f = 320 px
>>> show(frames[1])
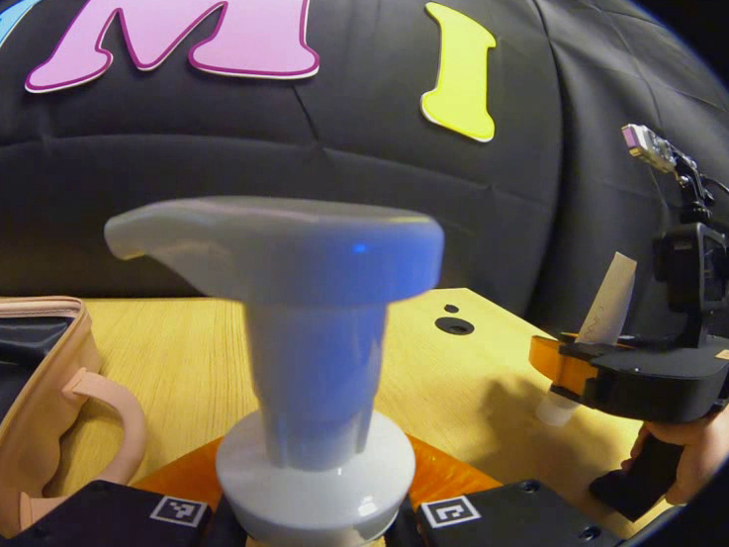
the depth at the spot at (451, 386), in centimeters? Approx. 28.6 cm
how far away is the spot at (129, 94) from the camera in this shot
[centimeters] Approx. 21.6 cm
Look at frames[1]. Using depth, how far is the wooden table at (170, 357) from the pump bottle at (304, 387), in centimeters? Approx. 27.9 cm
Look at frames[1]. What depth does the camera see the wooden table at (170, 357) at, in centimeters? Approx. 26.1 cm
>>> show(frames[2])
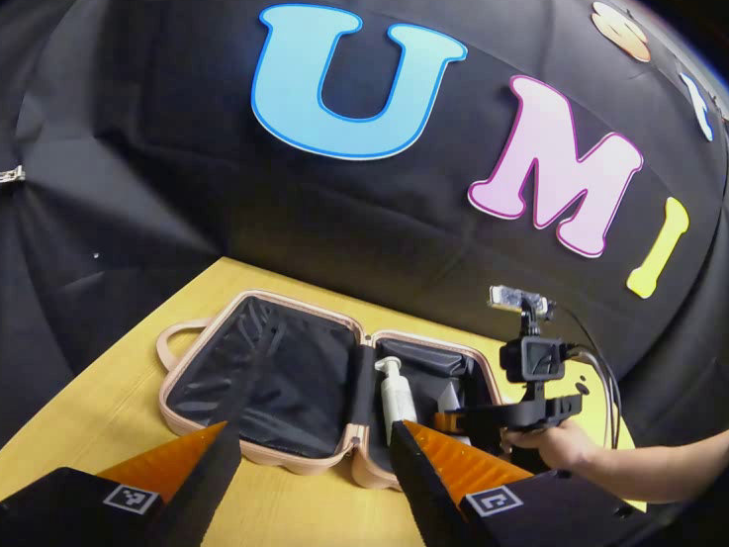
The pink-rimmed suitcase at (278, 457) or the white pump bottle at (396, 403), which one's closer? The pink-rimmed suitcase
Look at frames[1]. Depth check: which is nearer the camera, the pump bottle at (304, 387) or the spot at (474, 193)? The pump bottle at (304, 387)
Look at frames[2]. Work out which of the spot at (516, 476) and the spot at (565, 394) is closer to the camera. The spot at (516, 476)
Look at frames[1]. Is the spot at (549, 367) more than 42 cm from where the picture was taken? No
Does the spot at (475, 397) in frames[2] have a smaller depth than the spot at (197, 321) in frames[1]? No
